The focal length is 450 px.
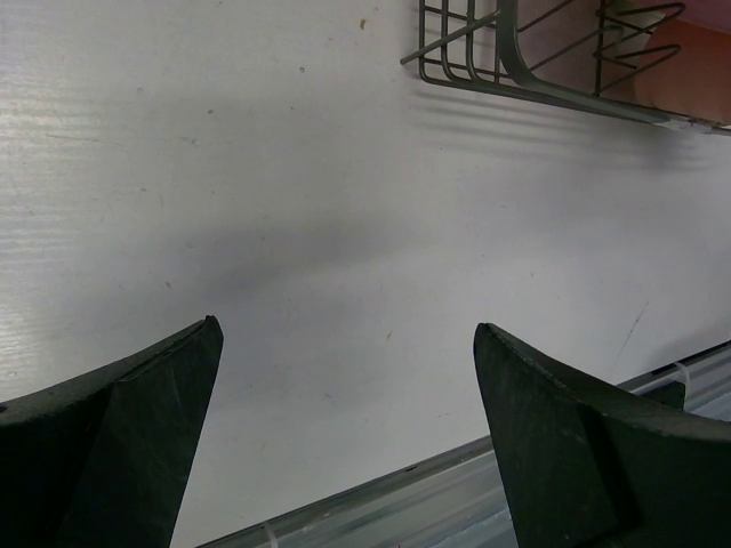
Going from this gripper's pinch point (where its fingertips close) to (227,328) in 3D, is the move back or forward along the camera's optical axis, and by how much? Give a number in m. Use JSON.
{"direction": "forward", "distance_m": 0.110}

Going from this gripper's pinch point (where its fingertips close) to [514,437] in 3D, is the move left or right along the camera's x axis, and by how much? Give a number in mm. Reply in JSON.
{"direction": "right", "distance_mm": 43}

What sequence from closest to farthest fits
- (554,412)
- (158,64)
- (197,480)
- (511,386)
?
1. (554,412)
2. (511,386)
3. (158,64)
4. (197,480)

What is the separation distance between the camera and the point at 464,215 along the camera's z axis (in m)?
0.332

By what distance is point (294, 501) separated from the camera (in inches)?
11.85

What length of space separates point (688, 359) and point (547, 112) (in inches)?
15.64

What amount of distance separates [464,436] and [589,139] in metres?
0.279

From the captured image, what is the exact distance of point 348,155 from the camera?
279 millimetres

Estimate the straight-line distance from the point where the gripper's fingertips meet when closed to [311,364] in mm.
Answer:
149

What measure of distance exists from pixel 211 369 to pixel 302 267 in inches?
5.48

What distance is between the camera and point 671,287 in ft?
1.633

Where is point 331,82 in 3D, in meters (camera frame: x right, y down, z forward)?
(-0.019, -0.116, 0.266)

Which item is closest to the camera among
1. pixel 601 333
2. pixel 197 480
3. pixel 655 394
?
pixel 197 480

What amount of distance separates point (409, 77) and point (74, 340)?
0.816 ft

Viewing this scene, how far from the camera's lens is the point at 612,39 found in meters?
0.370

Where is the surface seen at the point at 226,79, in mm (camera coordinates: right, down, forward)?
(-73, -106, 237)

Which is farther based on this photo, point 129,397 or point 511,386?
point 511,386

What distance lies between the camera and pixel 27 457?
0.214 ft

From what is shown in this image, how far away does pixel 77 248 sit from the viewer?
0.217 m

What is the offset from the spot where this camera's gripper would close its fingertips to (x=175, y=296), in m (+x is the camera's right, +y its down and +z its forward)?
(-0.097, -0.007, 0.093)

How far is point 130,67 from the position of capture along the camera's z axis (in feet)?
0.707

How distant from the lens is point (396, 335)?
1.049ft

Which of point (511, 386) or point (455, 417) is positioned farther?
point (455, 417)

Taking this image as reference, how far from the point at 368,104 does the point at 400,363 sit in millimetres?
179

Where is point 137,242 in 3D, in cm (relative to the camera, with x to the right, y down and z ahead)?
(-11.7, -1.8, 22.9)

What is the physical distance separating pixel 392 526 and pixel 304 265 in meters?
0.221

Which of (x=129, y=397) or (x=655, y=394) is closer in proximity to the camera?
(x=129, y=397)
